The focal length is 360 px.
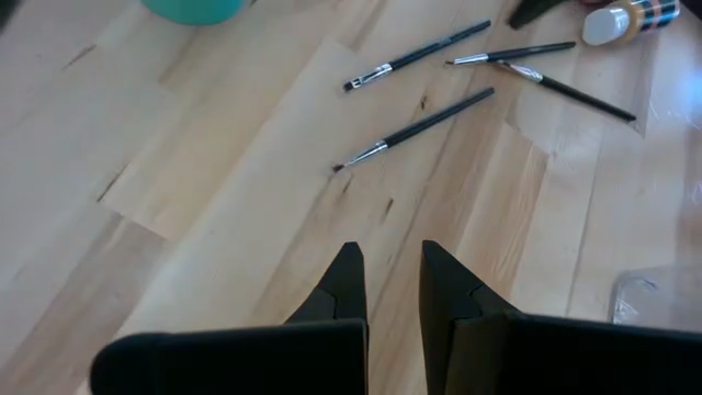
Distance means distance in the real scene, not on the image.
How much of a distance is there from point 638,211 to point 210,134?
315 millimetres

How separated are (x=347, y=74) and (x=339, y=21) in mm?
37

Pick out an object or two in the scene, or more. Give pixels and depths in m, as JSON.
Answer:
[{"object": "brushes", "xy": [415, 130], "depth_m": 0.219}]

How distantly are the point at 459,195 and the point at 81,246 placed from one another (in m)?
0.195

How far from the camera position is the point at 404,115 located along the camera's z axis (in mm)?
221

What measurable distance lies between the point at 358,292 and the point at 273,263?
104 millimetres

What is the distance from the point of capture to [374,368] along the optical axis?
6.97 inches

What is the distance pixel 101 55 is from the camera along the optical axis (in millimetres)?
169

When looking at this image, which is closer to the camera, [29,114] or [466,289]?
[466,289]

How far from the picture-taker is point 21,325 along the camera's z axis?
0.135 meters

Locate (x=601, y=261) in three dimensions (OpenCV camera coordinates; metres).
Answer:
(0.176, 0.043, 0.249)

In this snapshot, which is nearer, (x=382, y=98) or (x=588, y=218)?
(x=382, y=98)

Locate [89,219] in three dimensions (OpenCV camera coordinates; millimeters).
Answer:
(-113, 8, 151)

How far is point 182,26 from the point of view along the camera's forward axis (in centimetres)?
18.6

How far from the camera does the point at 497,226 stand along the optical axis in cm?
22.5

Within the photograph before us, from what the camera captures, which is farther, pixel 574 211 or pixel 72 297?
pixel 574 211

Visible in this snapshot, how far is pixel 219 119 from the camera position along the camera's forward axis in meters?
0.181

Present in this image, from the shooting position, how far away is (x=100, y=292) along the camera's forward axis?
0.479 feet
